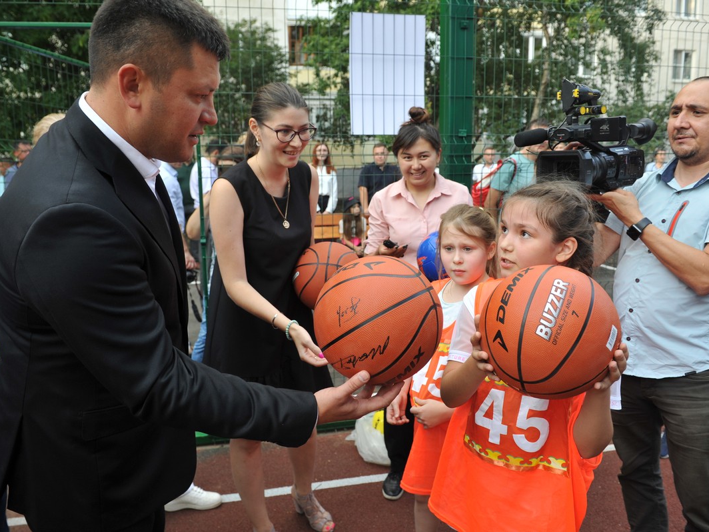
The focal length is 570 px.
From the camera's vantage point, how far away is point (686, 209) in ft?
9.12

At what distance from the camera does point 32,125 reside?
4823 mm

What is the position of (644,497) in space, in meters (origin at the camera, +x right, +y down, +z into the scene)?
(1.49, 1.19, 2.95)

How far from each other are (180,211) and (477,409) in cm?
403

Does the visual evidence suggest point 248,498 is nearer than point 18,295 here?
No

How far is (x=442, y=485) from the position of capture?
8.22 ft

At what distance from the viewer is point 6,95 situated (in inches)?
182

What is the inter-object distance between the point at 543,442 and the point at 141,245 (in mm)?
1693

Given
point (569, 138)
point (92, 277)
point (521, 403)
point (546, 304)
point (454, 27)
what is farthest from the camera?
point (454, 27)

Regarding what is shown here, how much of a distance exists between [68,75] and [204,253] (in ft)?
6.85

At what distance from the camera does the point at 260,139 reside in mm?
3059

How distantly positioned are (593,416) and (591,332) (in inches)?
15.7

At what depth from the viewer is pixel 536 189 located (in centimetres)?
234

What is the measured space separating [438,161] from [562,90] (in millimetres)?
1040

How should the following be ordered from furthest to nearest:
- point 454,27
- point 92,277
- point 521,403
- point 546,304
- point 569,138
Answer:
point 454,27
point 569,138
point 521,403
point 546,304
point 92,277

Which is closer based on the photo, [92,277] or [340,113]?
[92,277]

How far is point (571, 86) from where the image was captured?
296cm

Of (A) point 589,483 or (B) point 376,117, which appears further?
(B) point 376,117

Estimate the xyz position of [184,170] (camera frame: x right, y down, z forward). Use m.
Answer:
(-2.09, -1.18, 6.95)

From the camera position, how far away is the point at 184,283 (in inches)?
76.2

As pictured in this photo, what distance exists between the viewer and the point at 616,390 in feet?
7.74

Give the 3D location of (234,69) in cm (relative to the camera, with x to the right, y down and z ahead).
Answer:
(-93, -152, 439)

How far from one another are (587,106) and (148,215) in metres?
2.33
